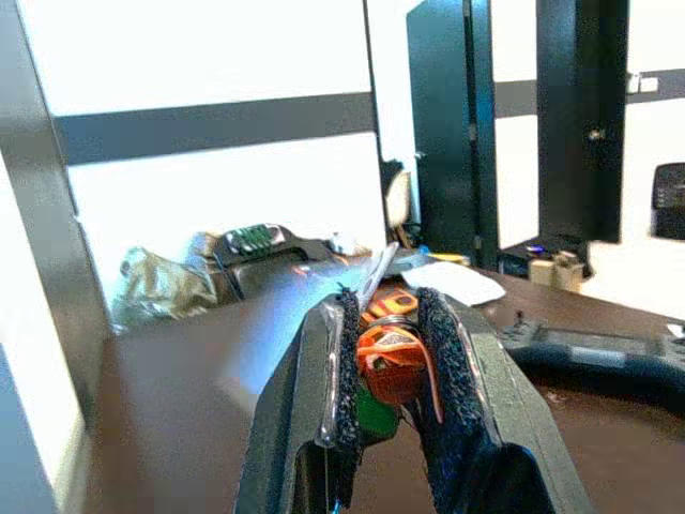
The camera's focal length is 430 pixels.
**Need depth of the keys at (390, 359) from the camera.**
90 mm

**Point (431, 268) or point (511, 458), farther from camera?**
Point (431, 268)

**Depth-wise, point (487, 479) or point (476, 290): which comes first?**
Point (487, 479)

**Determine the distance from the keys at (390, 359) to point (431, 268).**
768 mm

